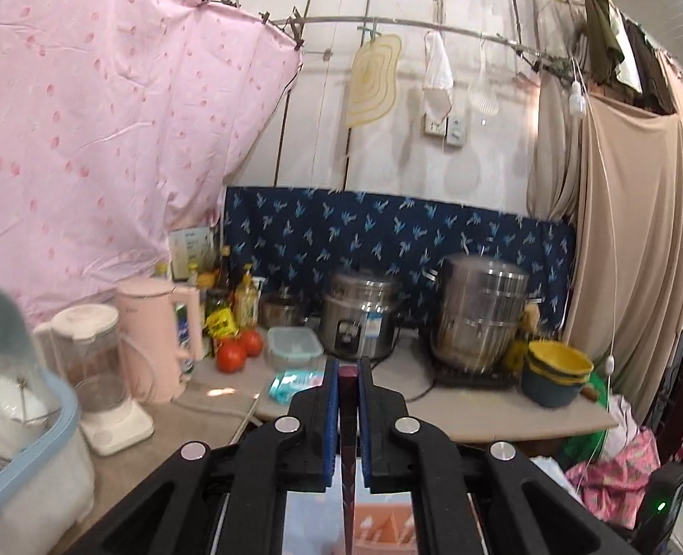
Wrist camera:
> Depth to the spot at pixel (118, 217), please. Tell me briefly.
58.5 cm from the camera.
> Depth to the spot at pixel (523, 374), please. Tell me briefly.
81.1 cm from the camera.
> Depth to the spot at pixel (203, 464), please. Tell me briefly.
5.6 cm from the camera.
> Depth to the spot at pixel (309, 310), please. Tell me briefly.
115.2 cm from the camera.
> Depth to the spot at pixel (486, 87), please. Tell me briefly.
91.1 cm from the camera.
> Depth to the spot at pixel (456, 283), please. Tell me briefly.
82.2 cm from the camera.
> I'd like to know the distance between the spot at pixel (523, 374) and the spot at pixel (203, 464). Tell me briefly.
About 100.0 cm, straight-line.
